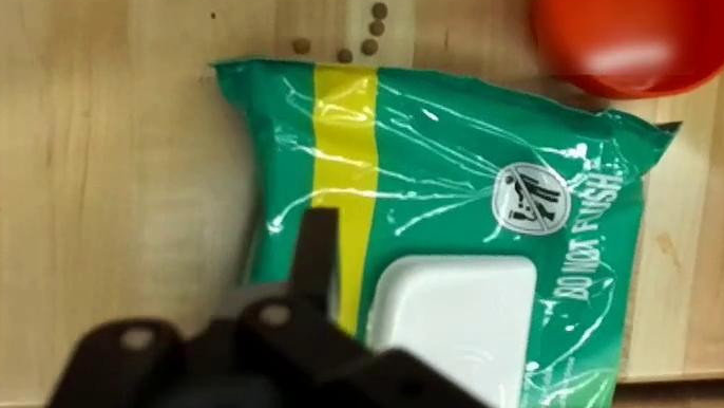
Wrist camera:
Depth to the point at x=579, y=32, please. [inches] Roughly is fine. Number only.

11

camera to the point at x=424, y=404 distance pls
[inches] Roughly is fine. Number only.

4

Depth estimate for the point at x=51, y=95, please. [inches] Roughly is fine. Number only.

11

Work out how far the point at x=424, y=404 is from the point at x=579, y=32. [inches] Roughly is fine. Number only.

8

